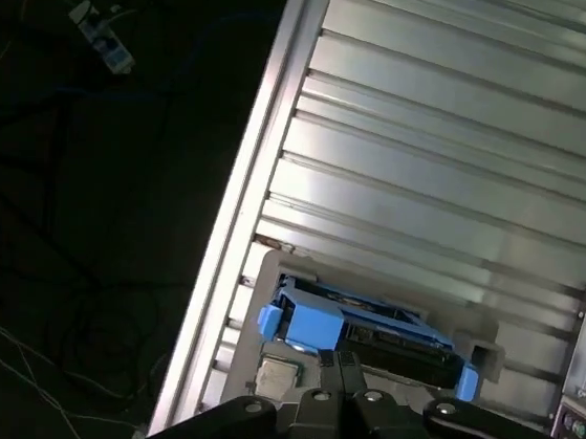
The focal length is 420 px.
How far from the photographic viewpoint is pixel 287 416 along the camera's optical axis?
10.8cm

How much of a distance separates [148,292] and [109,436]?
42.8 cm

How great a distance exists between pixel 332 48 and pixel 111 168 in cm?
101.2

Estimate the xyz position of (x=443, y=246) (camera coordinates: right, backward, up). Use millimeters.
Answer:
(137, -373, -25)

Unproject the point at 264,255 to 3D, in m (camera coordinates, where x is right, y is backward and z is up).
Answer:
(-0.025, -0.370, -0.032)

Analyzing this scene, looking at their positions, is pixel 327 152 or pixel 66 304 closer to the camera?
pixel 327 152

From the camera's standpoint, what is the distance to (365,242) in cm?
37.5

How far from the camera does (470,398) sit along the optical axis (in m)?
0.20

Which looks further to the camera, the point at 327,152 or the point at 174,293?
the point at 174,293

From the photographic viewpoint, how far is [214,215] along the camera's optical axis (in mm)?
1213

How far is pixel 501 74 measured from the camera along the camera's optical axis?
37.6cm

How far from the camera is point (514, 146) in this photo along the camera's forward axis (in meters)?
0.37

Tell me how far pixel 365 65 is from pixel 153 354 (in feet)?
3.56

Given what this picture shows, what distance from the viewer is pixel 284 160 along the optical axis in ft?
1.24

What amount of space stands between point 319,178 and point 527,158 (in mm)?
194

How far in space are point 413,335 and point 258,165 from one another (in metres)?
0.21

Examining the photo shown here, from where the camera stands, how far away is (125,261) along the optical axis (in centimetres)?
121.1

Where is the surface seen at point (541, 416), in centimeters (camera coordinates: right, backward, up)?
(22.3, -36.5, -17.7)

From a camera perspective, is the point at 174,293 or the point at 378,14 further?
the point at 174,293

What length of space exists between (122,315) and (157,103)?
2.066 feet

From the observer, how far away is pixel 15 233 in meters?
1.22
